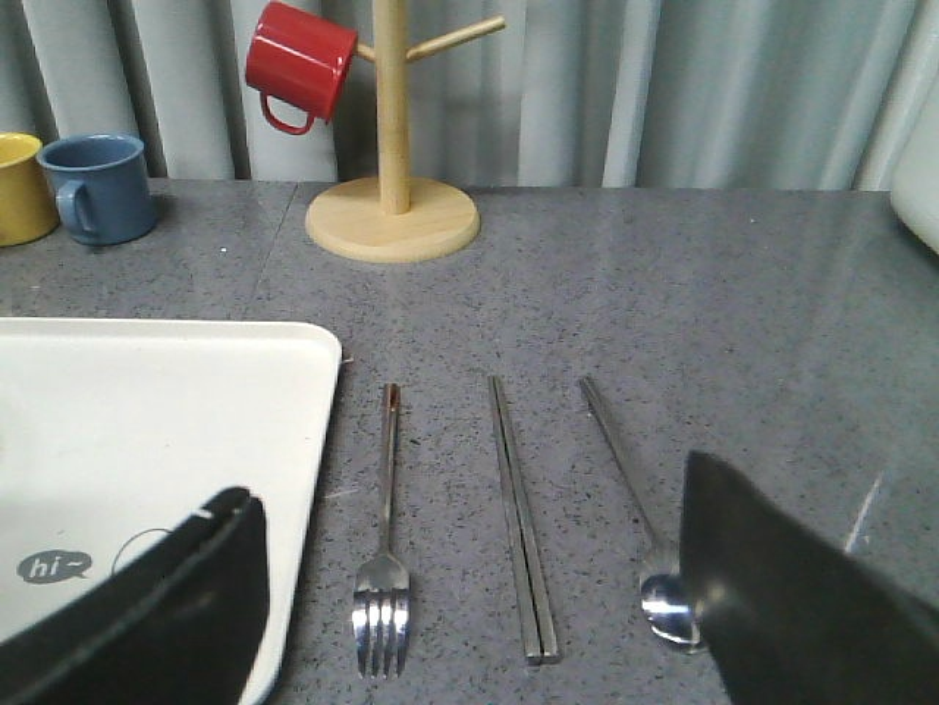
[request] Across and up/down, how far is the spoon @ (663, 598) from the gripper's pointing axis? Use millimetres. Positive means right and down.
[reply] (+85, +155)
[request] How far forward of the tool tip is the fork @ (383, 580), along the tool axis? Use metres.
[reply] 0.168
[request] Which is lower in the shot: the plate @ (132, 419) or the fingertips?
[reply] the fingertips
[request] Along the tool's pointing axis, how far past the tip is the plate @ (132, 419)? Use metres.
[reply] 0.267
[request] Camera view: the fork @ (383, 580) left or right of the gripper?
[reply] left
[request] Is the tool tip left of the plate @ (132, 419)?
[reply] no
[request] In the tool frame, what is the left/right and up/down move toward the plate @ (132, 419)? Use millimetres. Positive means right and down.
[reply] (-192, +116)
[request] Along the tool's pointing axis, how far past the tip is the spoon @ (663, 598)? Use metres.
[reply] 0.168
